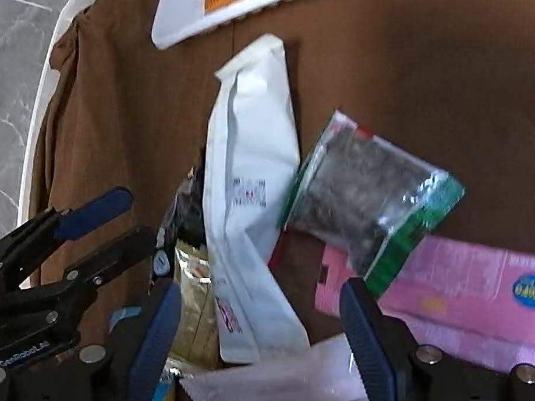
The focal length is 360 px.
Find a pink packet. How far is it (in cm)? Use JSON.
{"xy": [501, 309], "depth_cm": 10.6}
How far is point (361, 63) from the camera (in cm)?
17.1
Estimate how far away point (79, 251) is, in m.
0.404
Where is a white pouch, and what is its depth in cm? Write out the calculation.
Position in the image: (252, 149)
Endpoints: (203, 201), (285, 197)
Size in the image = sqrt((285 - 203)^2 + (201 - 197)^2) = 82 px
True size: about 4.2 cm
Distance from the camera = focal length * true size / size in the image = 360 * 4.2 / 82 = 18.4 cm
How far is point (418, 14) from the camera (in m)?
0.149
